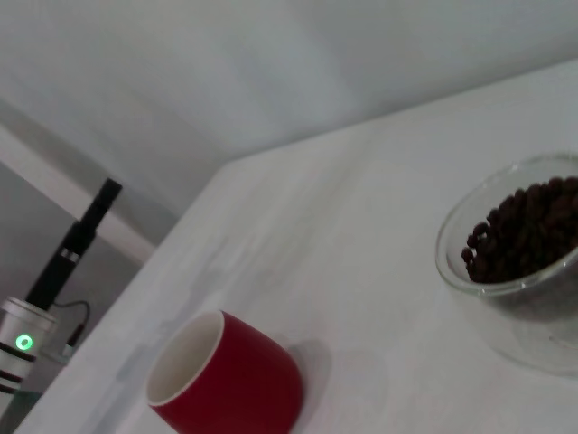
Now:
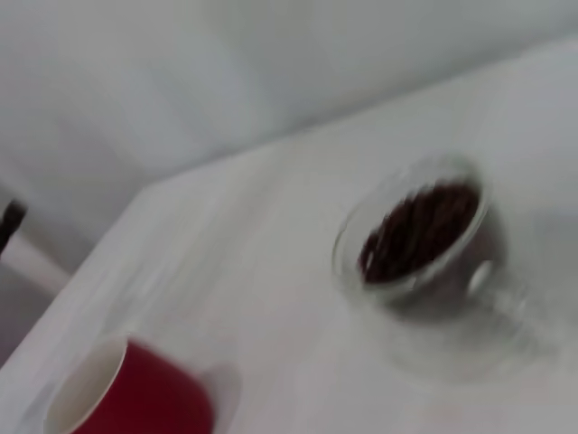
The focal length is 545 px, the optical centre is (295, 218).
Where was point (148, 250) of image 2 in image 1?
[233, 226]
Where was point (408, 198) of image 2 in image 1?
[518, 194]
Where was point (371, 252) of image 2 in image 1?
[476, 245]
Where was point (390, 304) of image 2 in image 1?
[498, 301]
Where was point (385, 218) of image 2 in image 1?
[492, 212]
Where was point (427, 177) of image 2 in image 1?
[540, 170]
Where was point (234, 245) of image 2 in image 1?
[319, 226]
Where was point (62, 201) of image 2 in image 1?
[149, 174]
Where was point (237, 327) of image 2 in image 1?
[325, 308]
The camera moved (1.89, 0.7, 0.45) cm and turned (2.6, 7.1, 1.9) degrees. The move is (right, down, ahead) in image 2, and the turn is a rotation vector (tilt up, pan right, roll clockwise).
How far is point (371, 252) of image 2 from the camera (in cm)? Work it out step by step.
Same point in image 1: (476, 245)
Lens distortion: small
With the camera's turn undone = (476, 245) rotated by (-2.6, -7.1, -1.9) degrees = (405, 264)
Parallax in x = 405 - 371 = 34 px
Pixels from centre = 405 - 295 = 110 px
Depth = (focal length * move right - pixels from centre * move ahead) / parallax = (545 * 1.89 - 110 * 0.45) / 34 = (1030.05 - 49.5) / 34 = 980.55 / 34 = 28.8 cm
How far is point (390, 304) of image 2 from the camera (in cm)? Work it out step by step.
Same point in image 1: (498, 301)
Lens distortion: small
With the camera's turn undone = (498, 301) rotated by (-2.6, -7.1, -1.9) degrees = (428, 317)
Parallax in x = 428 - 390 = 38 px
Pixels from centre = 428 - 295 = 133 px
Depth = (focal length * move right - pixels from centre * move ahead) / parallax = (545 * 1.89 - 133 * 0.45) / 38 = (1030.05 - 59.85) / 38 = 970.2 / 38 = 25.5 cm
